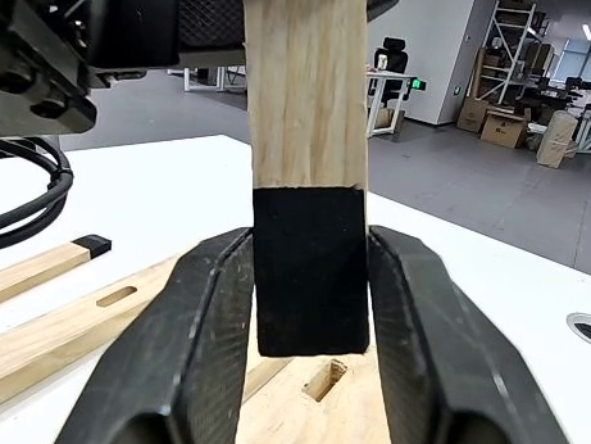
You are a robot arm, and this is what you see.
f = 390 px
Need the farther of point (180, 9) and point (44, 390) from the camera. Tell me briefly.
Answer: The farther one is point (44, 390).
Does point (277, 232) fall at a range of less than 5 in from the camera? (Y/N)
Answer: Y.
Between point (309, 375) and point (459, 320), which is further from where the shot was taken? Tell me briefly.
Answer: Point (309, 375) sits farther back.
the camera and point (24, 311) less than 9.6 in apart? (Y/N)
Answer: N.
Tell me how far into the scene point (312, 108) sits, measured from the camera. In inches, please. Tell me briefly.
Answer: Around 4 in.
